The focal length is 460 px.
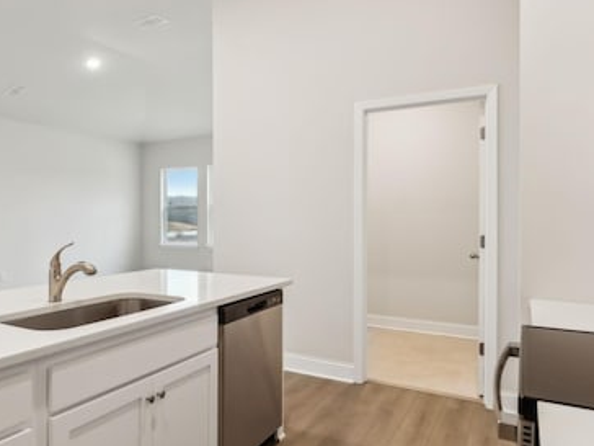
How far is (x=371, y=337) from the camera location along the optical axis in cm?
493

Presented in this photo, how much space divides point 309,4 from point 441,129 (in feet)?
6.96

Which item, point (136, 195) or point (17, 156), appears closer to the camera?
point (17, 156)

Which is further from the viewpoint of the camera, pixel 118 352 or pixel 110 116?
pixel 110 116

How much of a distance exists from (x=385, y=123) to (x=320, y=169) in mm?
1953

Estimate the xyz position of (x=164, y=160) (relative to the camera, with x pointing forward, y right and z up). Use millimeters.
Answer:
(8689, -2653, 1218)

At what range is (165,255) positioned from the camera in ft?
28.4

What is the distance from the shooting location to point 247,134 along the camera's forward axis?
3856 mm

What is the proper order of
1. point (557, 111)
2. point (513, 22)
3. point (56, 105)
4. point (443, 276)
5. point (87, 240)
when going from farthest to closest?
point (87, 240)
point (56, 105)
point (443, 276)
point (513, 22)
point (557, 111)

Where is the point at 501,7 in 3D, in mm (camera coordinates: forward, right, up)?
(3136, 1244, 1351)

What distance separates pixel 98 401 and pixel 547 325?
1513 millimetres

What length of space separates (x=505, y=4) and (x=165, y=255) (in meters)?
7.04

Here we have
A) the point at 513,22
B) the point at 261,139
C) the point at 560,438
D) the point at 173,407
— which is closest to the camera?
the point at 560,438

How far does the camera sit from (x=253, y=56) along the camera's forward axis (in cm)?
383

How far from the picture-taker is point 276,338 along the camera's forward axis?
246 centimetres

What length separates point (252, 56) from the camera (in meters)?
3.83

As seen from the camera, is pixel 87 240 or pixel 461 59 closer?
pixel 461 59

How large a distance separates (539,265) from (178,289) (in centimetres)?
155

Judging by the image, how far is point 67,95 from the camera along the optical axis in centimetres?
593

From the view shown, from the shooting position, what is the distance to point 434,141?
5.11 m

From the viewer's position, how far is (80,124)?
710 centimetres

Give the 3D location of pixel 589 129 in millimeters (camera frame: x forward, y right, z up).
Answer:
(1967, 1092, 355)

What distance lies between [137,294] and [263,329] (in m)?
0.67
